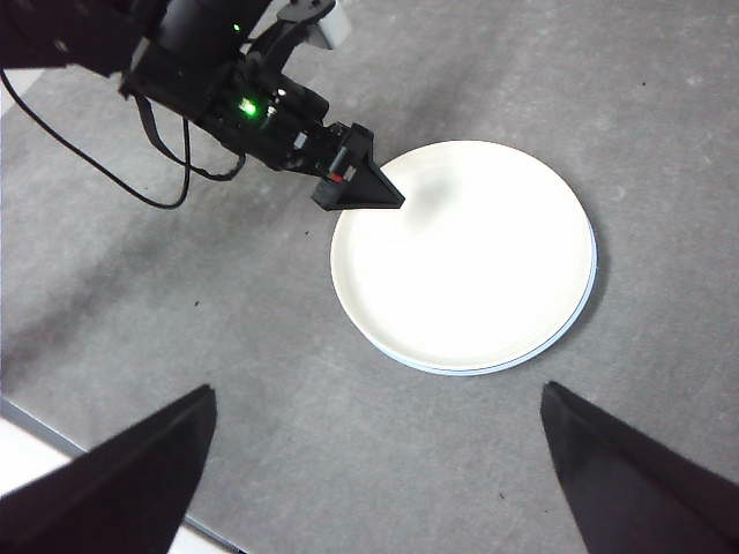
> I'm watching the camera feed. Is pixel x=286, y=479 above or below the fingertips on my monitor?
Below.
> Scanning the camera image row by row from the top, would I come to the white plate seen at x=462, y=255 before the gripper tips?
Yep.
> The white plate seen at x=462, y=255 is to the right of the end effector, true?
Yep.
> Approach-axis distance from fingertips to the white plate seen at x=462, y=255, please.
307 mm.
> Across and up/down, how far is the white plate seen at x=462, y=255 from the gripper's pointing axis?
70 mm right, 70 mm down.
